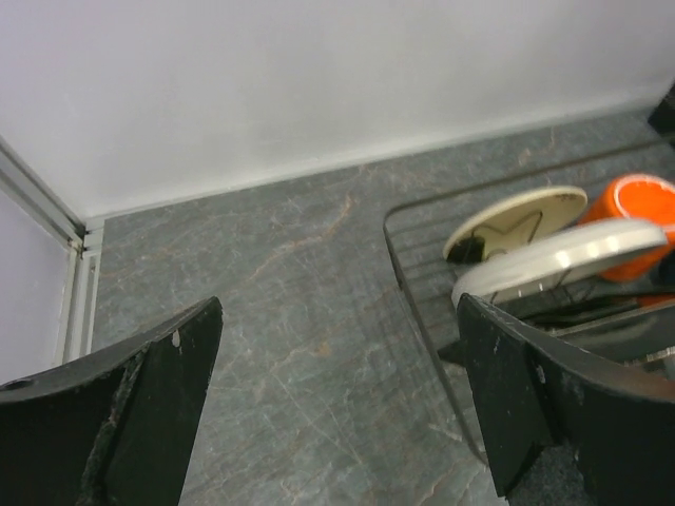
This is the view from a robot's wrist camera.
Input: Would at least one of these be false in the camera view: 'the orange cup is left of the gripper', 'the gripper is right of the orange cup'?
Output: yes
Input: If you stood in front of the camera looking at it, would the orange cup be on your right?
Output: no
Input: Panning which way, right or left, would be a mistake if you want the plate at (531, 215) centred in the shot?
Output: left
